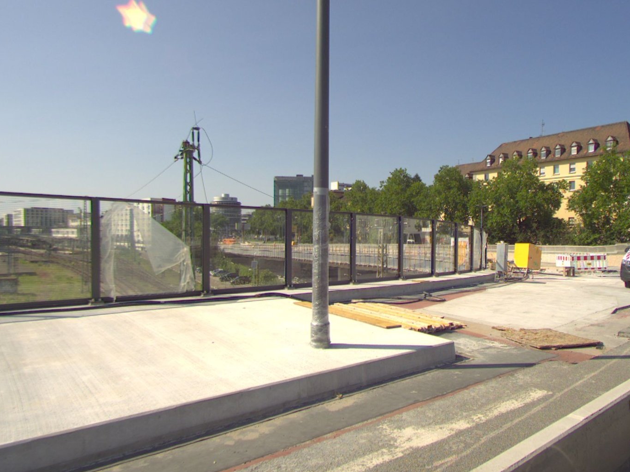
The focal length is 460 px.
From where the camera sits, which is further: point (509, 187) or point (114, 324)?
point (509, 187)

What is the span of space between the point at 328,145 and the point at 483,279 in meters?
12.6

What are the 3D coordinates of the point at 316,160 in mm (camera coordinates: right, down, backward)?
(35, -895, -5633)

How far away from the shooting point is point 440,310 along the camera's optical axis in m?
9.69

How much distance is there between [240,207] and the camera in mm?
10057

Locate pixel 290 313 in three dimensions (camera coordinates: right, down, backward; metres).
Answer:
(-0.39, 1.24, -7.66)

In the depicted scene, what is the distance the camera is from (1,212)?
7678mm

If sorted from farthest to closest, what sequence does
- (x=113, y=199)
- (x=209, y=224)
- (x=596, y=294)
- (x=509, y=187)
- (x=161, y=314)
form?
(x=509, y=187) → (x=596, y=294) → (x=209, y=224) → (x=113, y=199) → (x=161, y=314)

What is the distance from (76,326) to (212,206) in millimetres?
3796

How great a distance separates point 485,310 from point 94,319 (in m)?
7.39

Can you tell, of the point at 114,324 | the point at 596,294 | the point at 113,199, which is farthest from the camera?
the point at 596,294

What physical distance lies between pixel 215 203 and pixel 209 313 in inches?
114

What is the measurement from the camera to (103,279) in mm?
8336

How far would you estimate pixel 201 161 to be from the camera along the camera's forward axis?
20293mm

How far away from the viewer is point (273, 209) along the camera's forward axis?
10.6 m

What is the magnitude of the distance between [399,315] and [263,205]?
4.01m

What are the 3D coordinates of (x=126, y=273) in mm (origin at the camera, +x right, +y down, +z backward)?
(-3432, 660, -8744)

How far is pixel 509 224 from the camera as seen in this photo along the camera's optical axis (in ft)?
253

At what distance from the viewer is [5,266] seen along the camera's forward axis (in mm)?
7693

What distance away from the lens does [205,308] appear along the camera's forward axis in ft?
26.3

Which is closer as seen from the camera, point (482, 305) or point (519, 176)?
point (482, 305)

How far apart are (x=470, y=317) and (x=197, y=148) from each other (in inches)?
584

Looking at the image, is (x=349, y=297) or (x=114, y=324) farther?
(x=349, y=297)
